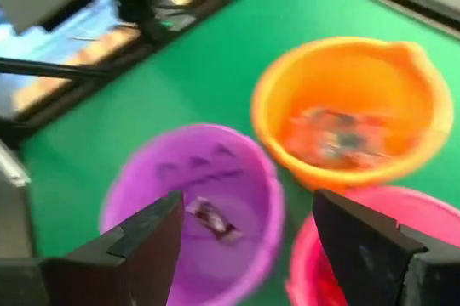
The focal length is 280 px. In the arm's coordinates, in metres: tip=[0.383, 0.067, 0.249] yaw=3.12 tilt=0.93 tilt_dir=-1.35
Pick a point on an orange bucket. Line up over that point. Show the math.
Orange bucket: pixel (355, 76)
Spot straight below the gripper: (293, 260)
Offset right in the image ~ 0.091 m
Offset up in the image ~ 0.197 m
Image right, in the arm's axes = (cos(yaw), sin(yaw)) = (cos(3.12), sin(3.12)) = (-1.000, 0.022)
Image up, in the arm's axes = (-sin(yaw), cos(yaw)) = (-0.022, -1.000)
Move = offset right * image right + offset up * image up = 0.091 * (-1.000, 0.022) + 0.197 * (-0.022, -1.000) = (-0.095, -0.195) m
Goal = tip + move = (0.383, 0.067) + (-0.095, -0.195) = (0.288, -0.128) m
Length of the move = sqrt((-0.095)**2 + (-0.195)**2) = 0.217 m
Lined up before moving (within 0.02 m)? 0.217 >= 0.02, so no
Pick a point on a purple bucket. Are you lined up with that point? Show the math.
Purple bucket: pixel (202, 161)
Spot straight below the gripper: (293, 260)
Offset right in the image ~ -0.099 m
Offset up in the image ~ 0.126 m
Image right, in the arm's axes = (cos(yaw), sin(yaw)) = (cos(3.12), sin(3.12)) = (-1.000, 0.022)
Image up, in the arm's axes = (-sin(yaw), cos(yaw)) = (-0.022, -1.000)
Move = offset right * image right + offset up * image up = -0.099 * (-1.000, 0.022) + 0.126 * (-0.022, -1.000) = (0.096, -0.128) m
Goal = tip + move = (0.383, 0.067) + (0.096, -0.128) = (0.479, -0.061) m
Length of the move = sqrt(0.096**2 + (-0.128)**2) = 0.160 m
Lined up (within 0.02 m)? 0.160 >= 0.02, so no
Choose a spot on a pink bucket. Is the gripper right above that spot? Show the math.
Pink bucket: pixel (420, 212)
Spot straight below the gripper: (293, 260)
Offset right in the image ~ 0.107 m
Offset up in the image ~ 0.035 m
Image right, in the arm's axes = (cos(yaw), sin(yaw)) = (cos(3.12), sin(3.12)) = (-1.000, 0.022)
Image up, in the arm's axes = (-sin(yaw), cos(yaw)) = (-0.022, -1.000)
Move = offset right * image right + offset up * image up = 0.107 * (-1.000, 0.022) + 0.035 * (-0.022, -1.000) = (-0.108, -0.033) m
Goal = tip + move = (0.383, 0.067) + (-0.108, -0.033) = (0.275, 0.034) m
Length of the move = sqrt((-0.108)**2 + (-0.033)**2) = 0.113 m
Lined up (within 0.02 m)? 0.113 >= 0.02, so no
